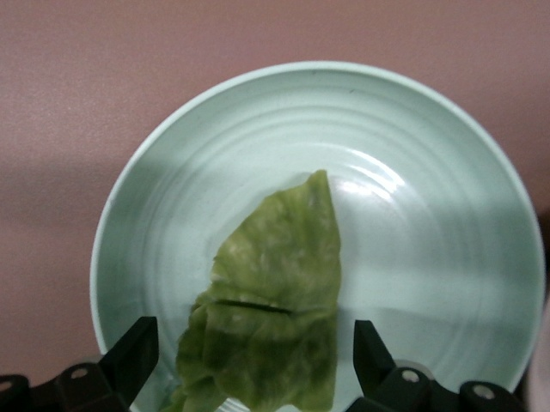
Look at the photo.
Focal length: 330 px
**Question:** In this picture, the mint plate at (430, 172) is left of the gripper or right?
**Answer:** right

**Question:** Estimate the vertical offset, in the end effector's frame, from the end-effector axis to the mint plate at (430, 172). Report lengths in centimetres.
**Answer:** up: 8.0 centimetres

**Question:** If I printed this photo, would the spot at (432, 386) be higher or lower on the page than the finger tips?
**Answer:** lower

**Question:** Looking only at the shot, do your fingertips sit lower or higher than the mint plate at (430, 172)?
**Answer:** lower

